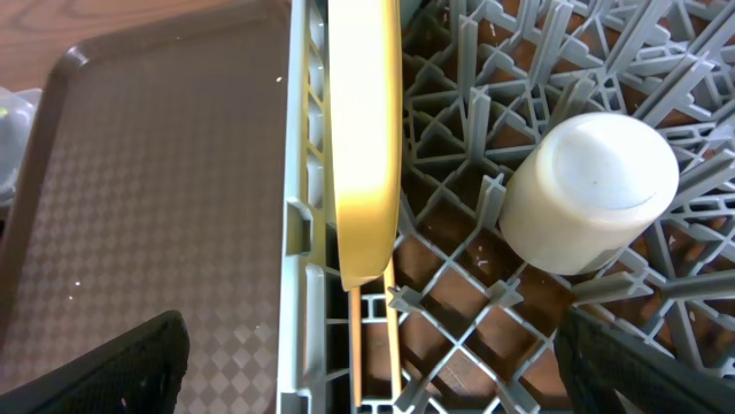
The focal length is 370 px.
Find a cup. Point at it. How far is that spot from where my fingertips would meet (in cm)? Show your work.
Where the fingertips would meet: pixel (363, 342), depth ≈ 9.5 cm
Cup: pixel (586, 189), depth ≈ 16.4 cm
Forward = object depth − fingertip depth = 16.4 − 9.5 = 6.9 cm
Right of the fingertips ≈ 9.9 cm
Down from the fingertips ≈ -4.2 cm
Distance = √(forward² + right² + down²) = √(6.9² + 9.9² + (-4.2)²) = 12.8 cm
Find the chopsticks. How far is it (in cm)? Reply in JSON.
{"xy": [356, 344], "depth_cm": 25.4}
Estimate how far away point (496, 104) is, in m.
0.278
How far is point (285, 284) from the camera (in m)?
0.192
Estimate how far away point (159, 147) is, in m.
0.371
